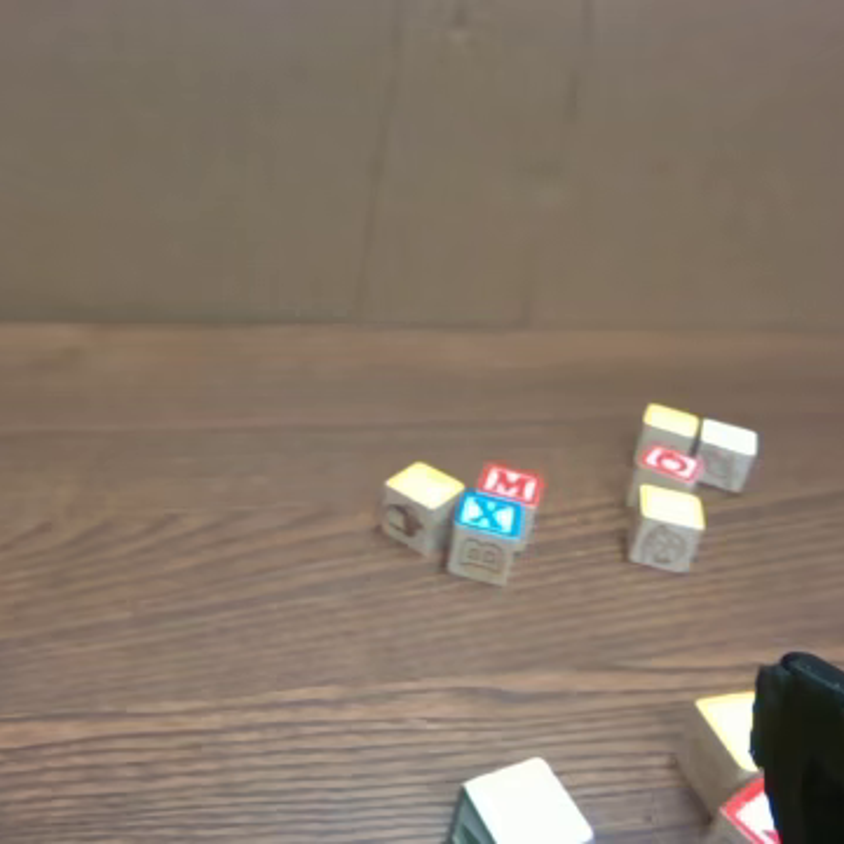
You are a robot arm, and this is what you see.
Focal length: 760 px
Quick one: is the small wooden block at (516, 810) leftward of the tool tip?
1: No 2: Yes

1

If the gripper moves 4 cm in the direction it points, is it still short of the small wooden block at (516, 810), or not?
1: Yes 2: No

1

How much more forward travel do the fingers need to be level with the cream-faced block at (423, 491)?
1: 11 cm 2: 26 cm 3: 40 cm 4: 16 cm

2

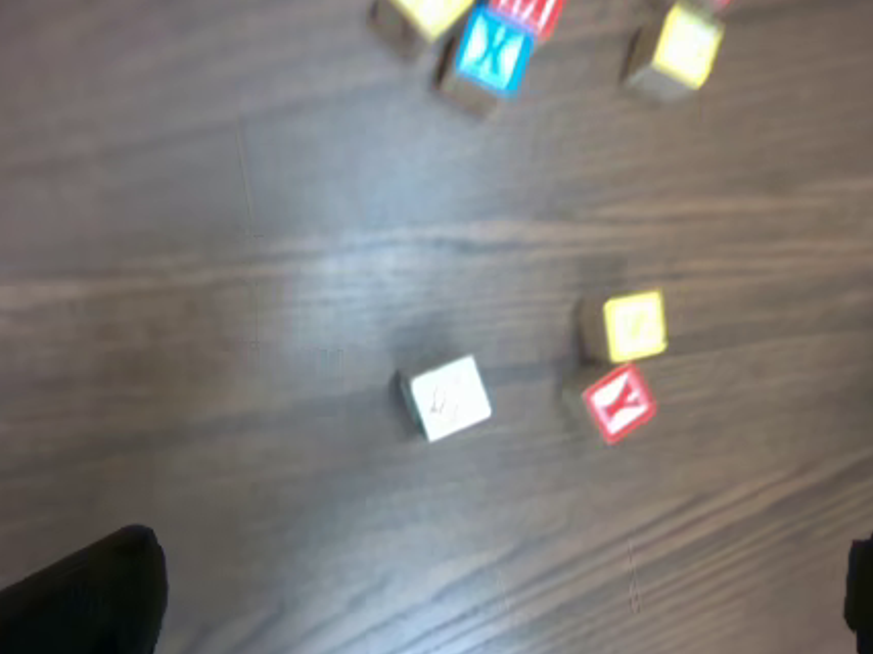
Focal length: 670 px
Quick one: is the small wooden block at (675, 48) leftward of the tool tip?
1: Yes 2: No

2

If the gripper moves 31 cm in the direction it points, is it still short of the red-K block at (616, 397), or not?
1: Yes 2: No

2

How much more forward travel do the fingers need to be level with the small wooden block at (675, 48)?
1: 43 cm 2: 28 cm

2

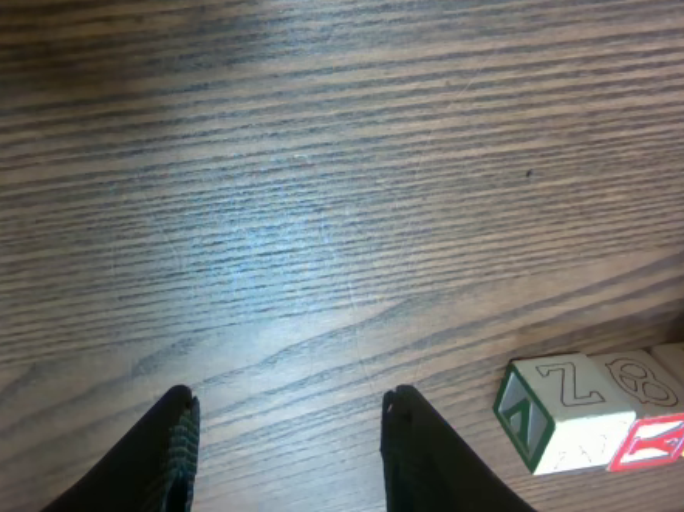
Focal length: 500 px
Quick one: is the cream-faced block at (670, 421) leftward of the tool tip?
1: No 2: Yes

1

If the gripper moves 8 cm in the direction it points, is it still short of the cream-faced block at (670, 421), or not?
1: Yes 2: No

2

How much more forward travel do the fingers need to be level with the small wooden block at (564, 412)?
1: 6 cm 2: 3 cm

1

